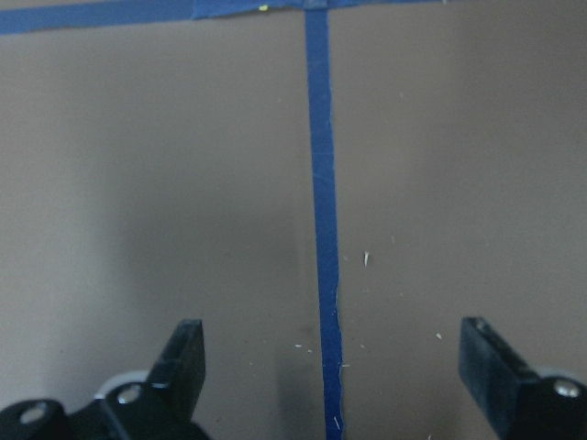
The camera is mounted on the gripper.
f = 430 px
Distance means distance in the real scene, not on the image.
Question: Between the point at <477, 138> and the point at <501, 302>, how far is it?
Answer: 7.7 cm

Question: Estimate the distance from the camera to the point at <328, 137>.
Answer: 18.5 cm

Question: Estimate the real-world distance between the point at <456, 51> and the point at <126, 192>.
Answer: 15.4 cm

Question: What's the depth to the point at <477, 138>?
Answer: 18.5 cm

Question: I want to know how far the point at <501, 302> is from the camera.
Answer: 19.9 cm

Question: what is distance between the point at <512, 309> and the point at <328, 137>
Answer: 11.7 cm

Question: Compute the depth of the point at <329, 357> in camera coordinates.
Answer: 20.4 cm

